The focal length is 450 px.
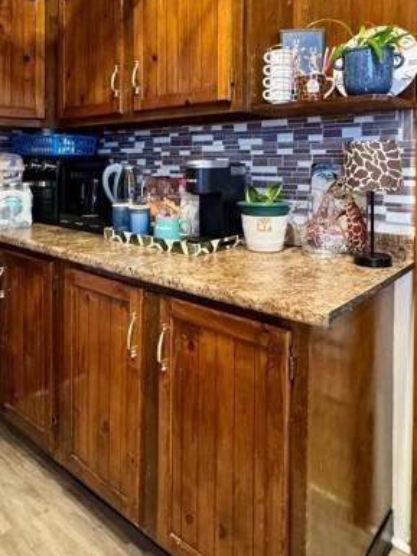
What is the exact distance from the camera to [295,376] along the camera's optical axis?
45.6 inches

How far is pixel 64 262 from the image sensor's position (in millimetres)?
1698

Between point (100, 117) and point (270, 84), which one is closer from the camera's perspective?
point (270, 84)

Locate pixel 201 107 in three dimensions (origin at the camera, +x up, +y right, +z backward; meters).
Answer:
(0.64, -0.03, -1.60)

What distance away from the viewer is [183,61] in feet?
5.22

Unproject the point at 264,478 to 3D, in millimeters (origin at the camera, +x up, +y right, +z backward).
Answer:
(-463, 126, -1275)

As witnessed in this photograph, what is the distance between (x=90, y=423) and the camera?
5.72 ft

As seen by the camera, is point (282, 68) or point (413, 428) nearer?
point (282, 68)

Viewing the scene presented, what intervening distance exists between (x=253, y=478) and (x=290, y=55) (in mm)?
1265

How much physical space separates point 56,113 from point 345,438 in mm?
1918

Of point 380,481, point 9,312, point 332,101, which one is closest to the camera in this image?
point 332,101

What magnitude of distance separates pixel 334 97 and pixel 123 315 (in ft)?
3.24

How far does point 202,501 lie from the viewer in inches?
56.6

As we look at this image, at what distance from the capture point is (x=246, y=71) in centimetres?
147

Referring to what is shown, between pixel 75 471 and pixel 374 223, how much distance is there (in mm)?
1408

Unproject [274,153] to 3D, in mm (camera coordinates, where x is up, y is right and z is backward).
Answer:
(540, 279, -1891)

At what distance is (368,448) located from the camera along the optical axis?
5.17 ft

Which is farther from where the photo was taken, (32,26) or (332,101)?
(32,26)

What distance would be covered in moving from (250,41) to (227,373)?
3.53ft

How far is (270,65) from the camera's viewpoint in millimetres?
1469

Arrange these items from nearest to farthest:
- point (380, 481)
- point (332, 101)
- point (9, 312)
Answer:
point (332, 101), point (380, 481), point (9, 312)

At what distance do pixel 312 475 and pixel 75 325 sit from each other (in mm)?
913

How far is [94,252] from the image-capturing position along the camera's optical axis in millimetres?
1616
